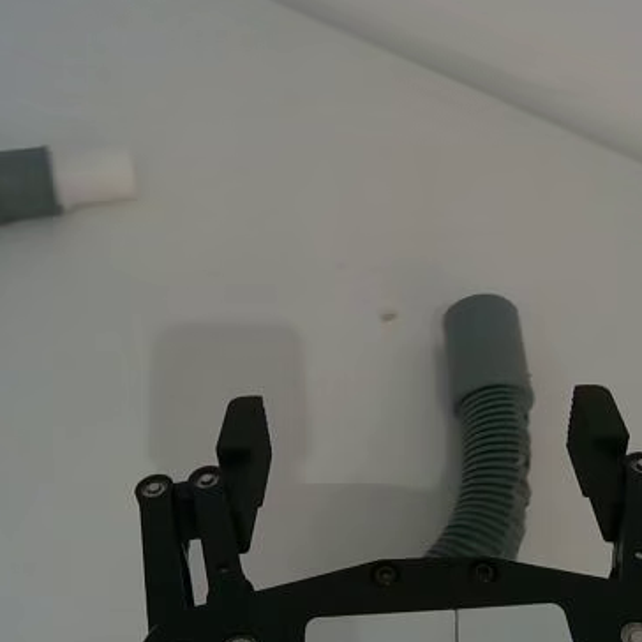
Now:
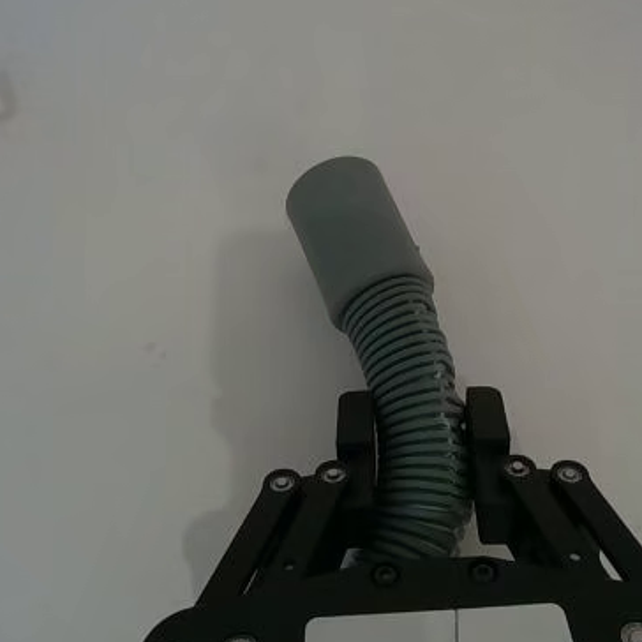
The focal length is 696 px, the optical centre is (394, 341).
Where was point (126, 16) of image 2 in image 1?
[235, 132]
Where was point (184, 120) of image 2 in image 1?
[278, 223]
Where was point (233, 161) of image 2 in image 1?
[317, 261]
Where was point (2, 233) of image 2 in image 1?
[127, 296]
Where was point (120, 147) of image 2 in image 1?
[226, 238]
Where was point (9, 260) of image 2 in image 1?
[132, 318]
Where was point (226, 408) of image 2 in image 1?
[302, 460]
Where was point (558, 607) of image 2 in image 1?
on the gripper
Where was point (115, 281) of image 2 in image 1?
[217, 346]
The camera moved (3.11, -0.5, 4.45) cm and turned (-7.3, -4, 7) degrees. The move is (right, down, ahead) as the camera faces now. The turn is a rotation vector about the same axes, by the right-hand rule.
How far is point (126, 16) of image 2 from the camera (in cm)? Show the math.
In image 1: (235, 132)
Lens distortion: small
Without the rotation = (235, 132) rotated by (7.3, 4, -7) degrees = (249, 54)
Shift in x = 249 - 126 = 123 px
Pixels from centre = 249 - 394 = -145 px
Depth = (focal length × move right - pixels from centre × move ahead) / shift = (696 × 3.11 - (-145) × 4.45) / 123 = (2164.56 - (-645.25)) / 123 = 2809.81 / 123 = 22.8 cm
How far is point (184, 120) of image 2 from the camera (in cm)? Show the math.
In image 1: (278, 223)
Lens distortion: small
Without the rotation = (278, 223) rotated by (7.3, 4, -7) degrees = (306, 144)
Shift in x = 306 - 184 = 122 px
Pixels from centre = 306 - 394 = -88 px
Depth = (focal length × move right - pixels from centre × move ahead) / shift = (696 × 3.11 - (-88) × 4.45) / 122 = (2164.56 - (-391.6)) / 122 = 2556.16 / 122 = 21.0 cm
